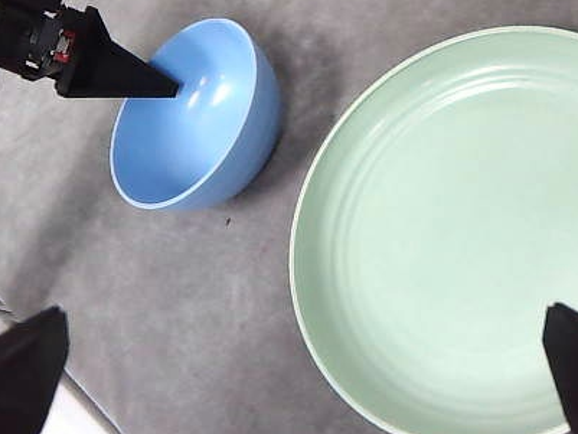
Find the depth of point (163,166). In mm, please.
Approximately 468 mm
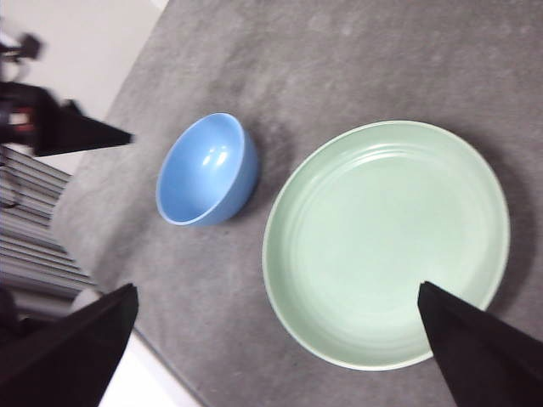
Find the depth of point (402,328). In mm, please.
Approximately 280 mm
